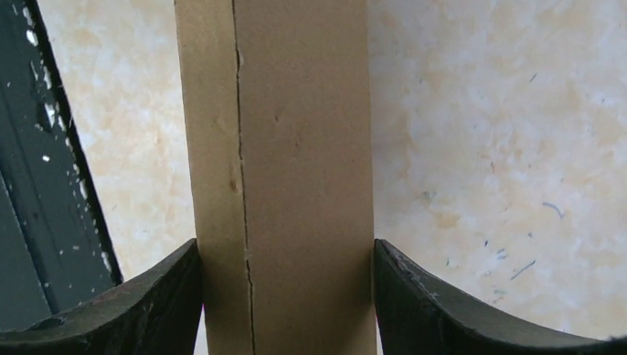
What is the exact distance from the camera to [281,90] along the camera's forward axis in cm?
11.8

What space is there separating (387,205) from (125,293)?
0.824 feet

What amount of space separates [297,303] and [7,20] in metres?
0.342

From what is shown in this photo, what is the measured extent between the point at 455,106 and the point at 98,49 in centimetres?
28.3

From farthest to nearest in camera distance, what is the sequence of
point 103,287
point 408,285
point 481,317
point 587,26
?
point 103,287, point 587,26, point 408,285, point 481,317

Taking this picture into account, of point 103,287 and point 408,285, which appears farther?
point 103,287

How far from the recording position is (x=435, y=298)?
0.091m

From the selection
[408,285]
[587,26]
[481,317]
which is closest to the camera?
[481,317]

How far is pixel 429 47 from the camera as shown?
30.5cm

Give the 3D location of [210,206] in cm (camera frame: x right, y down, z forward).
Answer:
(-3.3, 0.9, 12.4)

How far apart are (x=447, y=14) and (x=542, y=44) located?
0.075 m

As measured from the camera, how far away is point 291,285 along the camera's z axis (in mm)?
117

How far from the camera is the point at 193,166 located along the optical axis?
129 millimetres

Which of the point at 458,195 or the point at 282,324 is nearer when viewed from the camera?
the point at 282,324

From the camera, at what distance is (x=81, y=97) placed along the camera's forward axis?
31.3 centimetres

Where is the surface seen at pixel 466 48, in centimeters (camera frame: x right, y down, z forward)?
(11.5, -9.7, 30.4)

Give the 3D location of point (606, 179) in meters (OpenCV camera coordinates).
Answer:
(0.231, 0.002, 0.315)

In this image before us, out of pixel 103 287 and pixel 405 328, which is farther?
pixel 103 287

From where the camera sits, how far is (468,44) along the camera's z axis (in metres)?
0.304

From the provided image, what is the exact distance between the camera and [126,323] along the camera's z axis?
0.246ft

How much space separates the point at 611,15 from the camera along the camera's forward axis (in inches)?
11.82

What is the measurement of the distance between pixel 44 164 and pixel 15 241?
2.80 inches

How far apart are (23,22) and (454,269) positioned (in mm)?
398
